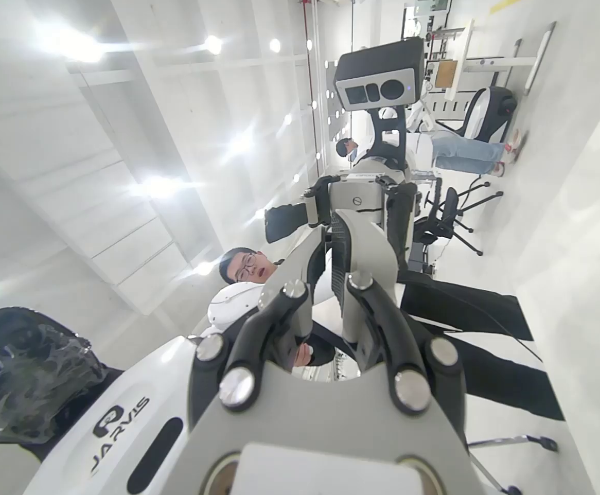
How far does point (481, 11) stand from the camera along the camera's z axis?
3.075m

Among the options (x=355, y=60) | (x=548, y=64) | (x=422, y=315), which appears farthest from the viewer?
(x=548, y=64)

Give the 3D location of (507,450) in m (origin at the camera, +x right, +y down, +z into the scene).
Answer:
(1.277, 1.236, 1.386)

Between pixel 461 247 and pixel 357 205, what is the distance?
128.67 inches

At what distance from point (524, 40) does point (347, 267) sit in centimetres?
343.9

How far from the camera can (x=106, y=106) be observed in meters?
2.666

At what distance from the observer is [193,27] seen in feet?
9.945

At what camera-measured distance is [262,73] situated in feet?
13.293

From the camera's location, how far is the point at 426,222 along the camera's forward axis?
240.2cm

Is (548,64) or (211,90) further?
(211,90)

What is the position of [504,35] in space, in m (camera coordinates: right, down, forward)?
(2.497, -2.594, 2.279)

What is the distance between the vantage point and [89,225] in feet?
8.902

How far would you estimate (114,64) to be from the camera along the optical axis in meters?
2.624

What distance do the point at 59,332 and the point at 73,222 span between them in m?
2.829

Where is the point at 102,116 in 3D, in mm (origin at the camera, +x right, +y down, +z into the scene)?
(-2138, -1461, 2663)

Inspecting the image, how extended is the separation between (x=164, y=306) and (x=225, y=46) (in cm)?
396.8

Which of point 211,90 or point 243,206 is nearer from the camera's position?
point 211,90

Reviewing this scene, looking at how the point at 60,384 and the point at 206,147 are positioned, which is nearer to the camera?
the point at 60,384

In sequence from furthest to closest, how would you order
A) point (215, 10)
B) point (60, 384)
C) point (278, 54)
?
point (278, 54) > point (215, 10) > point (60, 384)

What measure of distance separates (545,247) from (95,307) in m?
3.725

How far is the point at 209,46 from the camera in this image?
322.6 centimetres

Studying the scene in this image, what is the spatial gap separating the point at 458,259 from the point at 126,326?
13.987 feet

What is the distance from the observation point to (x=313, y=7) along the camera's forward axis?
4628mm
